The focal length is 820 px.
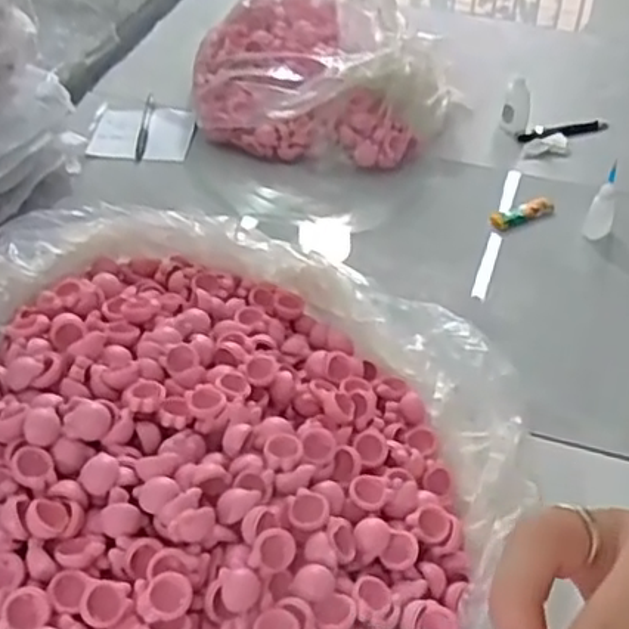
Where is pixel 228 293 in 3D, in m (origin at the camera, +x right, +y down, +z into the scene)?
(-0.083, -0.021, 0.803)

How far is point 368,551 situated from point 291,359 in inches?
8.52

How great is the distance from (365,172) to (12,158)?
0.41m

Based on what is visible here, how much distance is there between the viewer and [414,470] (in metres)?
0.66

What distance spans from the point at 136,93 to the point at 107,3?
23.3cm

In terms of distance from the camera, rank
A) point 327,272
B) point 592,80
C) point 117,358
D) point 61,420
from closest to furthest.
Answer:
1. point 61,420
2. point 117,358
3. point 327,272
4. point 592,80

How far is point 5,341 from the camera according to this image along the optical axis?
70.4cm

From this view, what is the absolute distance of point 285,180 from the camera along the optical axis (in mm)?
1069

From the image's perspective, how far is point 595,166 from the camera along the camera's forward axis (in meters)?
1.06

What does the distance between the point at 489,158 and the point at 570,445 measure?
1.386 ft

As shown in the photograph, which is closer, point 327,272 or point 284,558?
point 284,558

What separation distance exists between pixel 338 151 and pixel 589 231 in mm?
309

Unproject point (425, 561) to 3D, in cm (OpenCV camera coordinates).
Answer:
(8.4, 18.7, 61.6)

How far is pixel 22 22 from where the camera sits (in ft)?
2.84

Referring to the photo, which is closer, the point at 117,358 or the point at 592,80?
the point at 117,358

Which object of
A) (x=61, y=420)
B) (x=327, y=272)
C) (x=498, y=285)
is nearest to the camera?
(x=61, y=420)

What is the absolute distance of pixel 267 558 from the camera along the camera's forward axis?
0.56 meters

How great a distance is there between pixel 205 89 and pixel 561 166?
0.46 meters

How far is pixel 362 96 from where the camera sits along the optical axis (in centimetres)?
100.2

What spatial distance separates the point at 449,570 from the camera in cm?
61.7

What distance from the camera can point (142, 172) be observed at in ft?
3.41

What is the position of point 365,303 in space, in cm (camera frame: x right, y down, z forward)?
(4.7, -1.0, 75.9)
